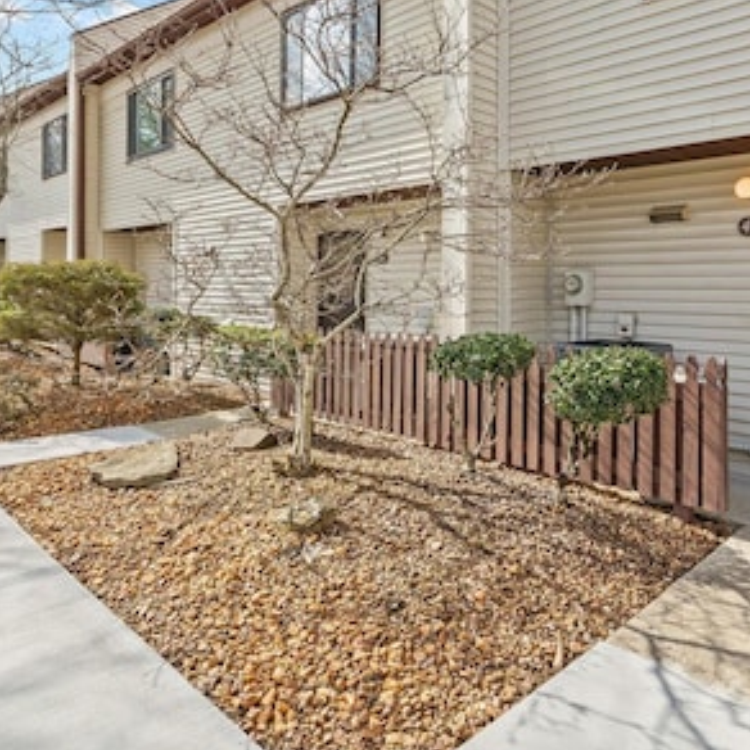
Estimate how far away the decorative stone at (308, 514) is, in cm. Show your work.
Endpoints: (278, 526), (335, 508)
True size ≈ 34.0 cm
Size in the image = √((335 - 278)² + (526 - 508)²) = 60 px
Focal length ≈ 690 px
Distance from the camera = focal length × true size / size in the image = 690 × 34.0 / 60 = 391.0 cm
